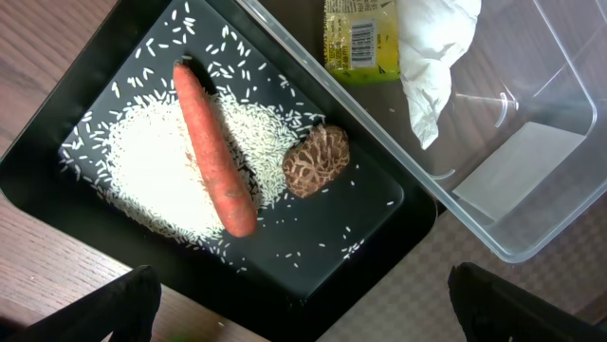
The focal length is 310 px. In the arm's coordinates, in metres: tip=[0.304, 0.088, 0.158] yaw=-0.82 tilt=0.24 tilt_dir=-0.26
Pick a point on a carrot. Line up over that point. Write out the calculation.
Carrot: pixel (229, 193)
Spot straight below the gripper: (262, 147)
Offset right in the image: about -0.027 m
Offset up in the image: about -0.026 m
Image right, in the arm's axes = (cos(yaw), sin(yaw)) = (cos(-0.82), sin(-0.82)) = (0.682, -0.731)
Image up, in the arm's axes = (-sin(yaw), cos(yaw)) = (0.731, 0.682)
Move = offset right * image right + offset up * image up = -0.027 * (0.682, -0.731) + (-0.026) * (0.731, 0.682) = (-0.037, 0.002) m
Goal = tip + move = (0.304, 0.088) + (-0.037, 0.002) = (0.267, 0.090) m
Length of the move = sqrt((-0.037)^2 + 0.002^2) = 0.037 m
Lined up to begin with (within 0.02 m)? 0.037 >= 0.02, so no
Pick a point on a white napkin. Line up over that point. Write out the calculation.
White napkin: pixel (437, 22)
Spot straight below the gripper: (262, 147)
Offset right in the image: about 0.125 m
Offset up in the image: about 0.094 m
Image right, in the arm's axes = (cos(yaw), sin(yaw)) = (cos(-0.82), sin(-0.82)) = (0.682, -0.731)
Image up, in the arm's axes = (-sin(yaw), cos(yaw)) = (0.731, 0.682)
Move = offset right * image right + offset up * image up = 0.125 * (0.682, -0.731) + 0.094 * (0.731, 0.682) = (0.154, -0.027) m
Goal = tip + move = (0.304, 0.088) + (0.154, -0.027) = (0.458, 0.061) m
Length of the move = sqrt(0.154^2 + (-0.027)^2) = 0.156 m
Lined up to begin with (within 0.02 m)? 0.156 >= 0.02, so no
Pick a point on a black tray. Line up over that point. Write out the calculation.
Black tray: pixel (285, 300)
Spot straight below the gripper: (262, 147)
Offset right in the image: about 0.018 m
Offset up in the image: about -0.160 m
Image right, in the arm's axes = (cos(yaw), sin(yaw)) = (cos(-0.82), sin(-0.82)) = (0.682, -0.731)
Image up, in the arm's axes = (-sin(yaw), cos(yaw)) = (0.731, 0.682)
Move = offset right * image right + offset up * image up = 0.018 * (0.682, -0.731) + (-0.160) * (0.731, 0.682) = (-0.105, -0.122) m
Goal = tip + move = (0.304, 0.088) + (-0.105, -0.122) = (0.199, -0.034) m
Length of the move = sqrt((-0.105)^2 + (-0.122)^2) = 0.161 m
Lined up to begin with (within 0.02 m)? 0.161 >= 0.02, so no
